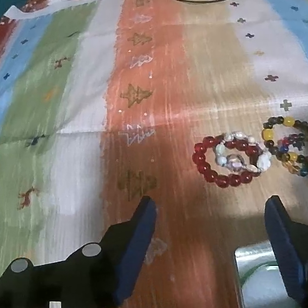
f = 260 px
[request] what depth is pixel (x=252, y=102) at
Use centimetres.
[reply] It's 30.3 cm away.
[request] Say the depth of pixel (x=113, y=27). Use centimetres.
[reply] I'd say 43.5 cm.
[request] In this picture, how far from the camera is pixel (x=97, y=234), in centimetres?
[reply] About 24.2 cm from the camera.
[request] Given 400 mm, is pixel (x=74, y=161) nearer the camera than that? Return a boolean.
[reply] True
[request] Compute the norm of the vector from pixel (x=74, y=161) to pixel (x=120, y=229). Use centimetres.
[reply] Best guess: 21.2 cm.
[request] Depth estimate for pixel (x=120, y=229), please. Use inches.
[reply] Somewhere near 3.8 in.
